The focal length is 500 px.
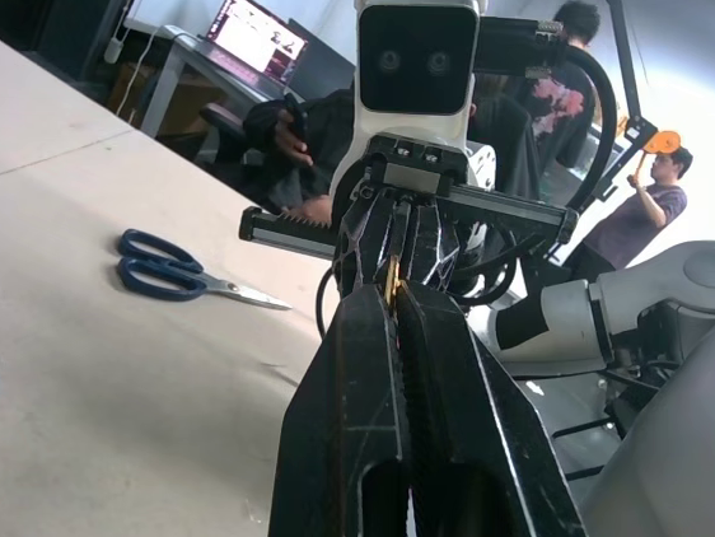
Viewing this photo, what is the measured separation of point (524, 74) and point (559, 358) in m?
0.23

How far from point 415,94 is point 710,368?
0.23 m

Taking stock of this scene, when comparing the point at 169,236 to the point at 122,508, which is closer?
the point at 122,508

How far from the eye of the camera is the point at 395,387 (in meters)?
0.07

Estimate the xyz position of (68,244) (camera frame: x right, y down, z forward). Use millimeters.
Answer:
(-223, -18, 377)

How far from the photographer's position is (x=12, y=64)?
0.57 metres

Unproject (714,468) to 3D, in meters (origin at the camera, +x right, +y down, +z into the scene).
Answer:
(0.173, 0.098, 0.245)

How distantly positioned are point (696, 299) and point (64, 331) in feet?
1.27

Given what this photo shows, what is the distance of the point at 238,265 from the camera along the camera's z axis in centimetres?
50.7

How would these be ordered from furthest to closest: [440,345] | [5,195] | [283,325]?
[283,325] → [5,195] → [440,345]

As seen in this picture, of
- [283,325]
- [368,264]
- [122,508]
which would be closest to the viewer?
[368,264]

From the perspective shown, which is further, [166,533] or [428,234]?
[166,533]

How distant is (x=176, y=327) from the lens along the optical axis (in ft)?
1.24

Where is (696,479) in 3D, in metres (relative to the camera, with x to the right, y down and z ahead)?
(0.168, 0.105, 0.250)

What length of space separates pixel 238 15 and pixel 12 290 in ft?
5.09

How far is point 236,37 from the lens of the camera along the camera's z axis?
1619 mm

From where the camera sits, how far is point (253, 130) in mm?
1067

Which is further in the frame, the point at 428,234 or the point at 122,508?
the point at 122,508

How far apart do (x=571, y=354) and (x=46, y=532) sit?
317mm

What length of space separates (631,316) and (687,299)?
1.29 inches

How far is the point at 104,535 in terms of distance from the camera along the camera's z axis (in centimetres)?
22.9

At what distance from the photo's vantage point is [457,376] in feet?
0.22

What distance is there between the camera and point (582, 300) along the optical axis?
13.52 inches
